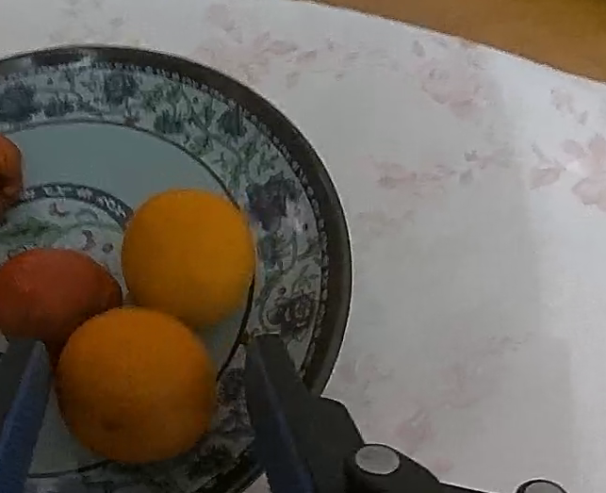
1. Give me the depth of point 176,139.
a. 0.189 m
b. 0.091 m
a
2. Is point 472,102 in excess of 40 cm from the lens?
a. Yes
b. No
b
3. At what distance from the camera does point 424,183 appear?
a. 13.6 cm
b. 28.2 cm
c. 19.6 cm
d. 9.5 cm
c
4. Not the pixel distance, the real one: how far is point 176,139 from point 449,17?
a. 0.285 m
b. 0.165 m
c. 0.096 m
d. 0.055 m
b
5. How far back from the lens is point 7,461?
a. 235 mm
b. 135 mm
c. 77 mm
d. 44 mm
c
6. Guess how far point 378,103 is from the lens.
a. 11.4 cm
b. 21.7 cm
b
